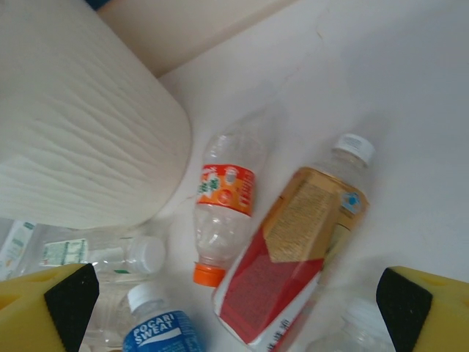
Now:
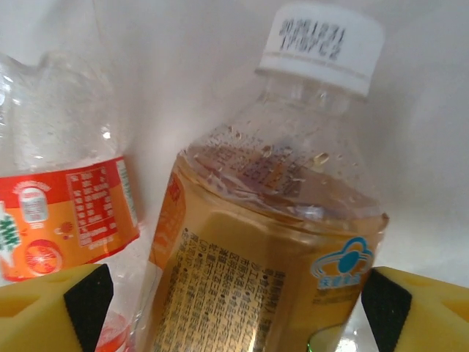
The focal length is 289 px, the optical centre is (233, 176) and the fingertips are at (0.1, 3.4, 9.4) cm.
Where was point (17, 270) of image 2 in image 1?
[211, 199]
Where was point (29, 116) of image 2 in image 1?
[242, 147]
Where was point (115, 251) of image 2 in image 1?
[244, 212]
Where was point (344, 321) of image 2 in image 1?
[348, 228]
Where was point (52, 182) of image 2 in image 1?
[240, 171]
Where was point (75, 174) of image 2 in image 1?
[247, 171]
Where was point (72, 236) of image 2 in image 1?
[237, 194]
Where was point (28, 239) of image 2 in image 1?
[223, 188]
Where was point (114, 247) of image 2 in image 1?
[245, 210]
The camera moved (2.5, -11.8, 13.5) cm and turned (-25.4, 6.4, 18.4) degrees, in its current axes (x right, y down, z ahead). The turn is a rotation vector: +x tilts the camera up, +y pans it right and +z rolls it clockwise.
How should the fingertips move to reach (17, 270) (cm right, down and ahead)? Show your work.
In image 1: (211, 199)
Lens distortion: small
With the camera's turn undone = (211, 199) rotated by (25.4, -6.4, -18.4) degrees = (163, 80)
Shift in y = 80 − 270 = -190 px
Pixels from centre = 80 − 176 = -96 px
Depth = (focal length × move down − pixels from centre × move ahead) / shift = (289 × (-11.8) − (-96) × 13.5) / (-190) = (-3410.2 − (-1296)) / (-190) = -2114.2 / (-190) = 11.1 cm
Right of the camera = (x − centre x) × depth / focal length = (17 − 233) × 11.1 / 289 = -8.3 cm
Down from the camera = (y − centre y) × depth / focal length = (270 − 176) × 11.1 / 289 = 3.6 cm
From the fingertips = (right, down, depth) − fingertips = (-8.3, 3.6, 11.1) − (0.1, 3.4, 9.4) = (-8.4, 0.2, 1.7) cm
Between the fingers? no
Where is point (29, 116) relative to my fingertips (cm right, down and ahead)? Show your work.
In image 1: (242, 147)
Lens distortion: small
With the camera's turn undone = (242, 147) rotated by (25.4, -6.4, -18.4) degrees = (174, 7)
Shift in x = 174 − 29 = 145 px
Pixels from centre = 174 − 233 = -59 px
Depth = (focal length × move right − pixels from centre × move ahead) / shift = (289 × 2.5 − (-59) × 13.5) / 145 = (722.5 − (-796.5)) / 145 = 1519 / 145 = 10.5 cm
Right of the camera = (x − centre x) × depth / focal length = (29 − 233) × 10.5 / 289 = -7.4 cm
Down from the camera = (y − centre y) × depth / focal length = (116 − 176) × 10.5 / 289 = -2.2 cm
From the fingertips = (right, down, depth) − fingertips = (-7.4, -2.2, 10.5) − (0.1, 3.4, 9.4) = (-7.5, -5.6, 1.1) cm
Between the fingers? no
